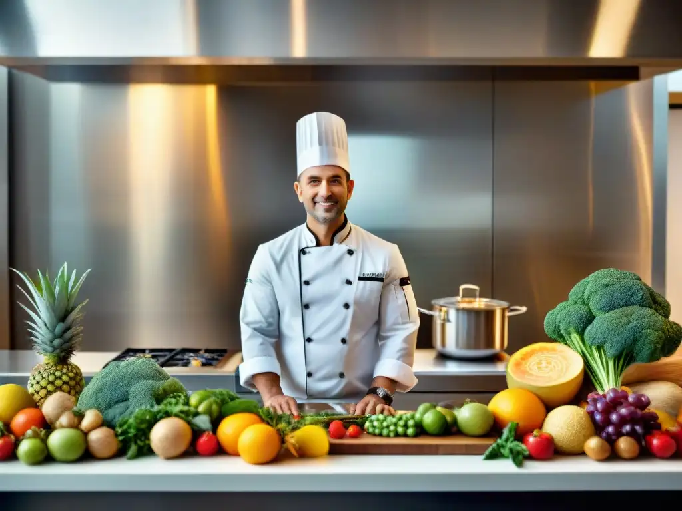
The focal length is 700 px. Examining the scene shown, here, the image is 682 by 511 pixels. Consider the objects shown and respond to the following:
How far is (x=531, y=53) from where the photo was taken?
8.02 ft

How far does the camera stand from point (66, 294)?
1605mm

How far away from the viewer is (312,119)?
221cm

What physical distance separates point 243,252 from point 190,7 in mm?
1211

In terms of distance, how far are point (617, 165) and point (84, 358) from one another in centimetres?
259

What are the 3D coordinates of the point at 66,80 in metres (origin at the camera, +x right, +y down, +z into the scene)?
(-1.28, -0.81, 3.27)

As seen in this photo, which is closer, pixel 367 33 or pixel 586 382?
pixel 586 382

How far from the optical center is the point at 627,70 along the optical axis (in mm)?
3049

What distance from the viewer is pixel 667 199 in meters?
3.56

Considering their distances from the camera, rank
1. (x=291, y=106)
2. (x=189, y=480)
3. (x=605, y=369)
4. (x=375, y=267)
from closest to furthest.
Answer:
(x=189, y=480) → (x=605, y=369) → (x=375, y=267) → (x=291, y=106)

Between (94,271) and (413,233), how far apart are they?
59.9 inches

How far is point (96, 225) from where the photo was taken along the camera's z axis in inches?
130

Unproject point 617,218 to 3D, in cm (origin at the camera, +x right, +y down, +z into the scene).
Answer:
(130, -17, 331)

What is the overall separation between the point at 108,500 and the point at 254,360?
81cm

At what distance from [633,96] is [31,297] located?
300cm

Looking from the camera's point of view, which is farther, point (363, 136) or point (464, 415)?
point (363, 136)

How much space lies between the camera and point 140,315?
333 cm

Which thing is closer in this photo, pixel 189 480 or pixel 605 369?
pixel 189 480

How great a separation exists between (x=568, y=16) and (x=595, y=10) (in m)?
0.10

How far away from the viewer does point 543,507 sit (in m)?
1.34

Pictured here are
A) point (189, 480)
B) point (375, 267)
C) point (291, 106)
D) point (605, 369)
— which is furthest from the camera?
point (291, 106)

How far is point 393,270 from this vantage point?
2.26m

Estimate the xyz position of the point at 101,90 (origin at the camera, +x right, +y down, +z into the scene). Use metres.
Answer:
(-1.12, -0.77, 3.28)
